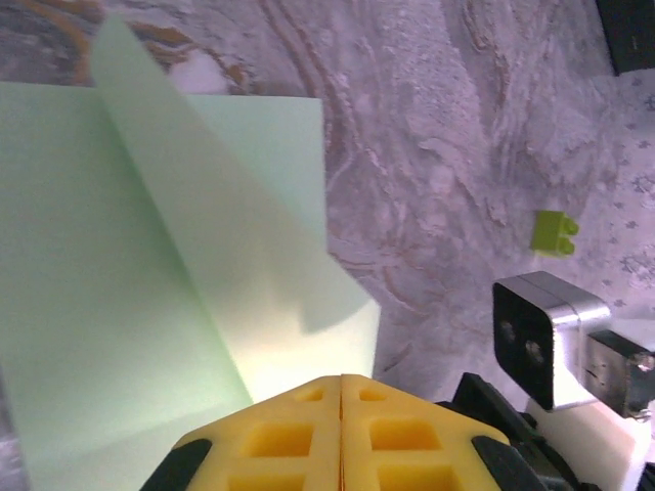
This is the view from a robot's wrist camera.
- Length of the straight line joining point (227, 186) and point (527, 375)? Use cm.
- Around 13.3 cm.
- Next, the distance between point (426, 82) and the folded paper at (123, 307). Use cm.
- Around 15.8 cm.
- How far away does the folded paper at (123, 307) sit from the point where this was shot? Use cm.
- Around 10.2 cm.
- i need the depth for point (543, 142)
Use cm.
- Around 30.8 cm.
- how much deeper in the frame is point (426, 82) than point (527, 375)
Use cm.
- Around 2.9 cm.
